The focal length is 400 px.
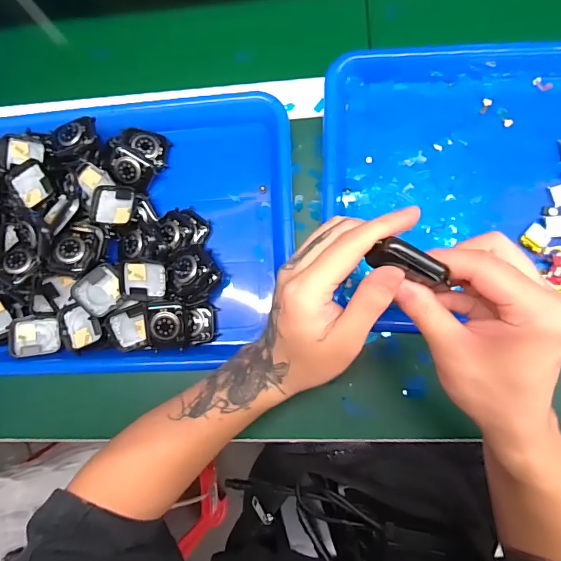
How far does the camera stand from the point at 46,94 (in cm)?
84.8

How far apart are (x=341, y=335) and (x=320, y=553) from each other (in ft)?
0.913

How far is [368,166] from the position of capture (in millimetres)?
373

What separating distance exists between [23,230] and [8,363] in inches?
4.88

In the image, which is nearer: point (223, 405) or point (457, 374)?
point (457, 374)

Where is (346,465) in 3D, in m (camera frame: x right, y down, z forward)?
(0.074, 0.206, 0.456)

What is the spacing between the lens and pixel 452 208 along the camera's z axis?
361 mm

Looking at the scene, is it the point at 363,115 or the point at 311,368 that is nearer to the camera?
the point at 311,368

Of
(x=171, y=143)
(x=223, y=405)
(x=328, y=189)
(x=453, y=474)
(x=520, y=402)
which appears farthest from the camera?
(x=453, y=474)

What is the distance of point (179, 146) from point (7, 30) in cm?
63.4

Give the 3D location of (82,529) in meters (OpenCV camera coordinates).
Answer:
(-0.146, 0.183, 0.297)

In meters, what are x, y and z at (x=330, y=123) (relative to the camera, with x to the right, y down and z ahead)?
(0.044, -0.141, 0.360)

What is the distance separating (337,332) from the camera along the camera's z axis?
0.242m

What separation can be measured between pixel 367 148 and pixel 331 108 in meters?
0.049

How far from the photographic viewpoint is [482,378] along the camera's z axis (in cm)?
22.8

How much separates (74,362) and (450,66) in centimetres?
44.2

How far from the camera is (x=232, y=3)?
3.127 feet

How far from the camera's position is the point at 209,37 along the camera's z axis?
3.307ft

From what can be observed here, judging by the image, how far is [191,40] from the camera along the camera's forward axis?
0.997 meters

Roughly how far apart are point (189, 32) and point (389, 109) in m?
0.823

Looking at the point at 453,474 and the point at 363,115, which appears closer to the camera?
the point at 363,115

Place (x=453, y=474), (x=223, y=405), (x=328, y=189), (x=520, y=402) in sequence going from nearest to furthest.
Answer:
(x=520, y=402) < (x=223, y=405) < (x=328, y=189) < (x=453, y=474)

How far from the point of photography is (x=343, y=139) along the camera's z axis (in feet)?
1.227
